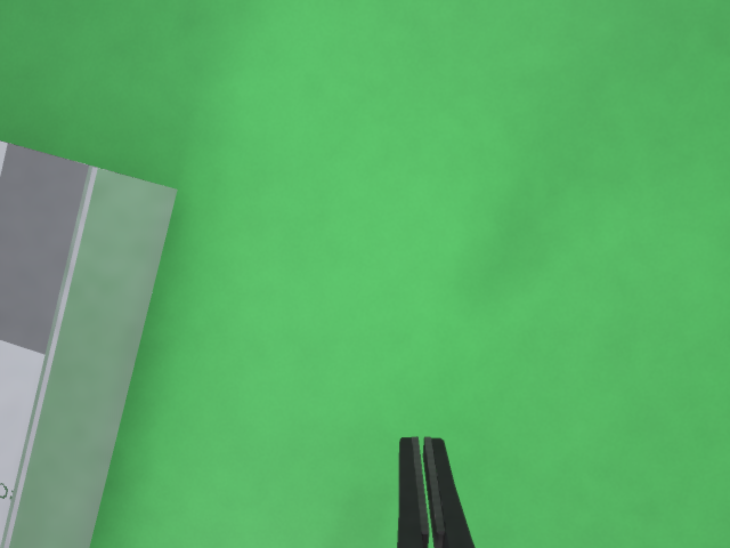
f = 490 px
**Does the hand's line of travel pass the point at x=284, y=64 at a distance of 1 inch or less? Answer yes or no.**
no

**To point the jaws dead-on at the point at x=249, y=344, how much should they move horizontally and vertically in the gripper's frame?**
Pointing the fingers straight at the point at x=249, y=344 calls for a shift of 1.5 inches left and 0.2 inches up.

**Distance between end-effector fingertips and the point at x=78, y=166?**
The Euclidean distance from the gripper fingertips to the point at x=78, y=166 is 3.2 inches.

